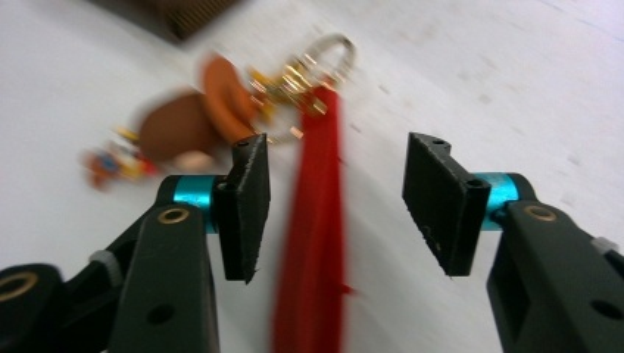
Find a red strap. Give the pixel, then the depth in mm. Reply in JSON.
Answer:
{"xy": [314, 243], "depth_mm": 107}

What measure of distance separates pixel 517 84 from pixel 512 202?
0.10m

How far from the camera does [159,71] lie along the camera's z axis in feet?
0.50

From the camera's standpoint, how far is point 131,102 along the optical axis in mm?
146

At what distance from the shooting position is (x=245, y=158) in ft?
0.28

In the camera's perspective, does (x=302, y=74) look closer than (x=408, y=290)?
No

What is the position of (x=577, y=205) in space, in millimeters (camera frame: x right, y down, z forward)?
(101, 11, 120)

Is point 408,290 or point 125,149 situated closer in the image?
point 408,290

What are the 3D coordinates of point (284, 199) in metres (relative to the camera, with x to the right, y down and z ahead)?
(-0.010, 0.009, 0.124)

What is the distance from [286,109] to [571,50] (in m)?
0.14

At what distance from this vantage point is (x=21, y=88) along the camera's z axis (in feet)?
0.49

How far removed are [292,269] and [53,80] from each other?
14.8 cm

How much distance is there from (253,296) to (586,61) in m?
0.18

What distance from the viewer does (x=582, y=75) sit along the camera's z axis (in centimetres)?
14.6

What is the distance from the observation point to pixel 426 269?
0.11m

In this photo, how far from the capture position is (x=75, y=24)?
168mm

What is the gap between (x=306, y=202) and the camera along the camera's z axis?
0.12 metres
